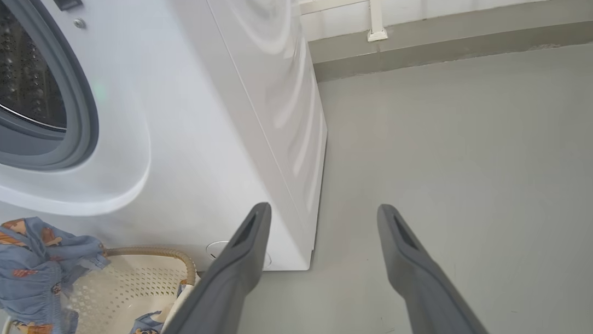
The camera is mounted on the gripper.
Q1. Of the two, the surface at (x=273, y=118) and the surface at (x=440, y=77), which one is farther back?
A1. Between the surface at (x=273, y=118) and the surface at (x=440, y=77), the greater distance from the camera belongs to the surface at (x=440, y=77).

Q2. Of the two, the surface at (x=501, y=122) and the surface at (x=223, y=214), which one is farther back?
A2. Between the surface at (x=501, y=122) and the surface at (x=223, y=214), the greater distance from the camera belongs to the surface at (x=501, y=122).

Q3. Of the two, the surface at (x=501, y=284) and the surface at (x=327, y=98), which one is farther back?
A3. Between the surface at (x=501, y=284) and the surface at (x=327, y=98), the greater distance from the camera belongs to the surface at (x=327, y=98).

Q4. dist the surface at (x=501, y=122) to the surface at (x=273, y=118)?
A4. A string stretched from the surface at (x=501, y=122) to the surface at (x=273, y=118) would measure 568 mm.

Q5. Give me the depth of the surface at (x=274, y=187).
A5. The surface at (x=274, y=187) is at a depth of 341 mm.

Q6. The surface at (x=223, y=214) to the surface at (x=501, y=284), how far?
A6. The 3D distance between the surface at (x=223, y=214) and the surface at (x=501, y=284) comes to 408 mm.

